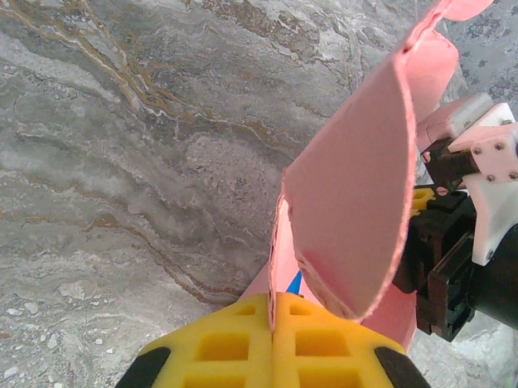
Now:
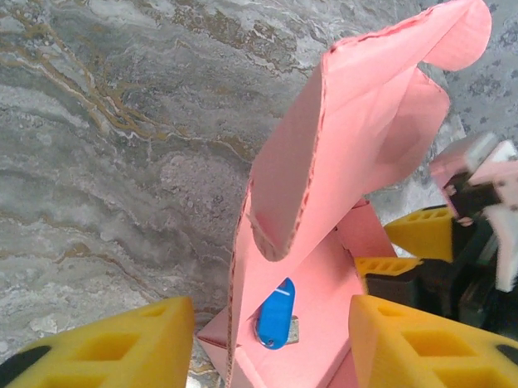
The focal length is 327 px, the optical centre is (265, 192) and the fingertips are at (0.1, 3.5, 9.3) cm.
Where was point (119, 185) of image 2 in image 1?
[147, 160]
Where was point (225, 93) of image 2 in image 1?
[250, 79]
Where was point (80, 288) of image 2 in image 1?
[107, 258]
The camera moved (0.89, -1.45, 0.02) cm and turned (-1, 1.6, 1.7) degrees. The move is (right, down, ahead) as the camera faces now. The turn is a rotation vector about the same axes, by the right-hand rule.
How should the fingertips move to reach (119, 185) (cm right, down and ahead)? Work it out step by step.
In image 1: (147, 160)
Lens distortion: small
With the camera's turn undone = (147, 160) rotated by (1, -1.6, -1.7) degrees = (135, 158)
Disparity in y = 158 - 185 = -27 px
Pixels from centre = 158 - 192 = -34 px
Depth = (focal length × move down - pixels from centre × move ahead) / disparity = (327 × (-1.45) - (-34) × 0.02) / (-27) = (-474.15 - (-0.68)) / (-27) = -473.47 / (-27) = 17.5 cm
Right of the camera = (x - centre x) × depth / focal length = (119 - 265) × 17.5 / 327 = -7.8 cm
Down from the camera = (y - centre y) × depth / focal length = (185 - 192) × 17.5 / 327 = -0.4 cm
From the fingertips = (right, down, depth) - fingertips = (-7.8, -0.4, 17.5) - (0.1, 3.5, 9.3) = (-7.9, -3.9, 8.2) cm
Between the fingers? no
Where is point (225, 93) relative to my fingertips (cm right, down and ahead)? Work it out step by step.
In image 1: (250, 79)
Lens distortion: small
With the camera's turn undone = (250, 79) rotated by (1, -1.6, -1.7) degrees = (237, 73)
Disparity in y = 73 - 93 = -20 px
Pixels from centre = 73 - 192 = -119 px
Depth = (focal length × move down - pixels from centre × move ahead) / disparity = (327 × (-1.45) - (-119) × 0.02) / (-20) = (-474.15 - (-2.38)) / (-20) = -471.77 / (-20) = 23.6 cm
Right of the camera = (x - centre x) × depth / focal length = (225 - 265) × 23.6 / 327 = -2.9 cm
Down from the camera = (y - centre y) × depth / focal length = (93 - 192) × 23.6 / 327 = -7.1 cm
From the fingertips = (right, down, depth) - fingertips = (-2.9, -7.1, 23.6) - (0.1, 3.5, 9.3) = (-3.0, -10.6, 14.3) cm
Between the fingers? no
